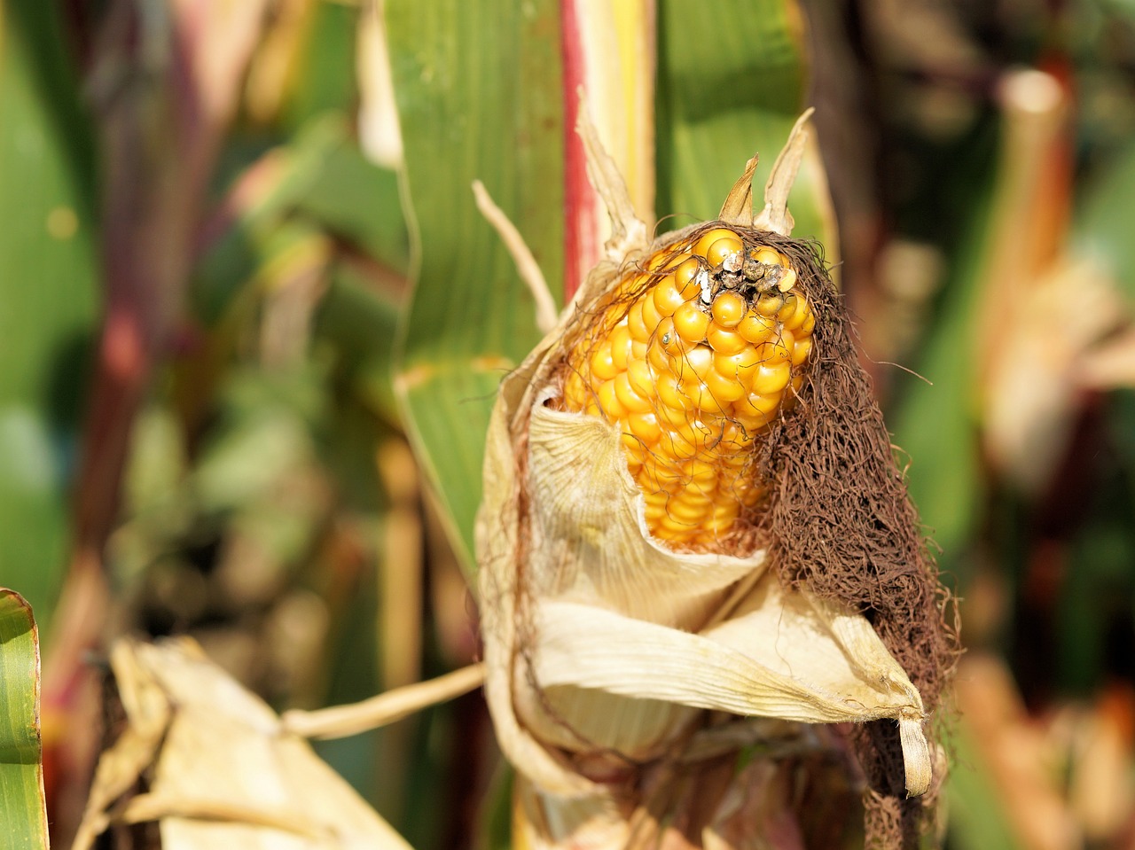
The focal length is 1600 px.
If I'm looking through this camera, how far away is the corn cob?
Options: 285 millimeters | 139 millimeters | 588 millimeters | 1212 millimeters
285 millimeters
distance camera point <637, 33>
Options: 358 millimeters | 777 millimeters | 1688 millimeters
358 millimeters
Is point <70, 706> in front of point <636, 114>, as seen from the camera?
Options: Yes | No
No
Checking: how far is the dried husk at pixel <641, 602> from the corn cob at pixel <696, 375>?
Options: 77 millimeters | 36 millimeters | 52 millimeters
52 millimeters
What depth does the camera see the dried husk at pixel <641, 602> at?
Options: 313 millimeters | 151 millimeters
313 millimeters
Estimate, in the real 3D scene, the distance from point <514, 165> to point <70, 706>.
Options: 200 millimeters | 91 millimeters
200 millimeters
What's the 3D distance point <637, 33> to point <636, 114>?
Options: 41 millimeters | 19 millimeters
19 millimeters
